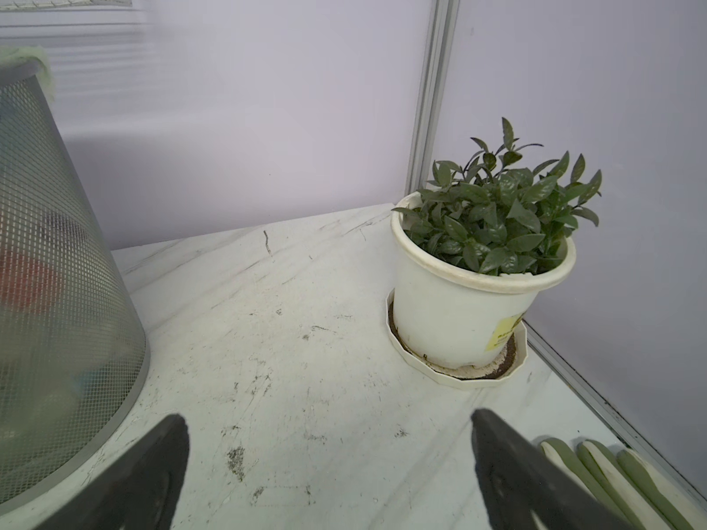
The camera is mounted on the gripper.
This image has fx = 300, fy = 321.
distance camera the green glove at column 589, row 460
(Unit: cm)
Around 28.3 centimetres.
Is distance camera to pixel column 438, row 338 smaller than 80 centimetres?
Yep.
Pixel column 324, row 18 or pixel column 431, row 434, farther from camera?
Pixel column 324, row 18.
Which one is closer to the lens, pixel column 443, row 447 or pixel column 78, row 114, in this image?
Pixel column 443, row 447.
Tell me the distance between the camera and pixel column 93, row 384. (Unit: cm)
Around 25.1 centimetres.
